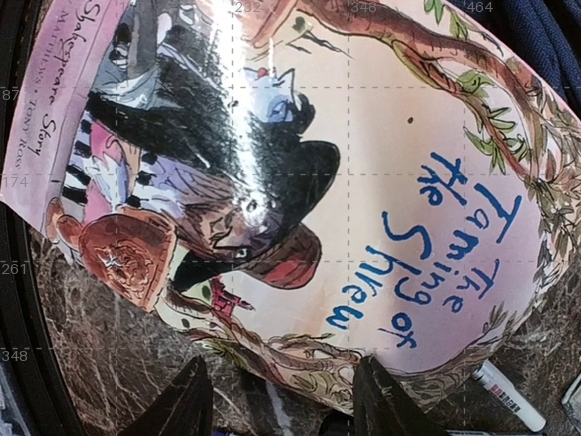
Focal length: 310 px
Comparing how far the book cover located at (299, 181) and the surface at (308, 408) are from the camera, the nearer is the book cover located at (299, 181).
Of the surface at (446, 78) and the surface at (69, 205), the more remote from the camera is the surface at (69, 205).
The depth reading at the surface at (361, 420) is 83 mm.
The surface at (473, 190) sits 76 mm from the camera.
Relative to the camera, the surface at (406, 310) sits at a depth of 88 mm.
